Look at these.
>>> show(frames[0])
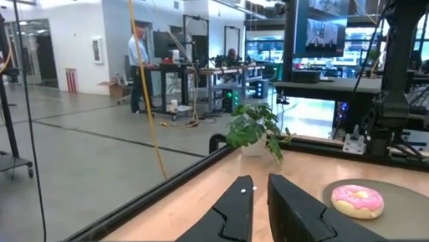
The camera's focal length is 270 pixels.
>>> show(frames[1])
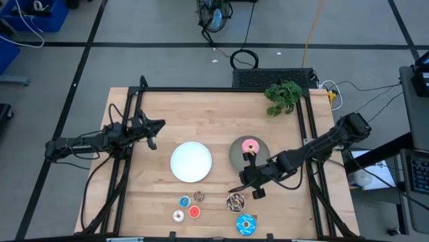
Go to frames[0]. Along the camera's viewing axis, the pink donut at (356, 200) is 0.42 m out.
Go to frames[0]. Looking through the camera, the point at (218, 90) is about 4.39 m away.
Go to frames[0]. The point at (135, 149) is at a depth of 2.99 m.
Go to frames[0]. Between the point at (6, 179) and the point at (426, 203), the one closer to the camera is the point at (426, 203).
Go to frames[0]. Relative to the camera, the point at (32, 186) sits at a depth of 2.23 m.
